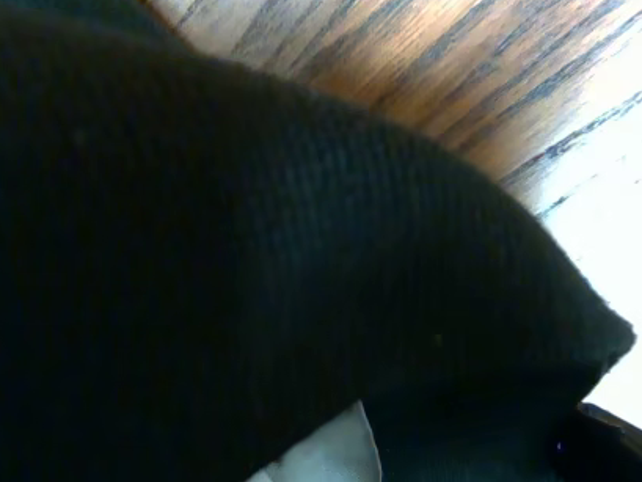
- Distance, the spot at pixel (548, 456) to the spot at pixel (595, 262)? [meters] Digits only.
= 0.036
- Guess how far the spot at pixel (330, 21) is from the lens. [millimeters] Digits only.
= 78
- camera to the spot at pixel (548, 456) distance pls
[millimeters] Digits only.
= 92
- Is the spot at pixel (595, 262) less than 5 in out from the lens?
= yes
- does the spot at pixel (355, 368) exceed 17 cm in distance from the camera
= no
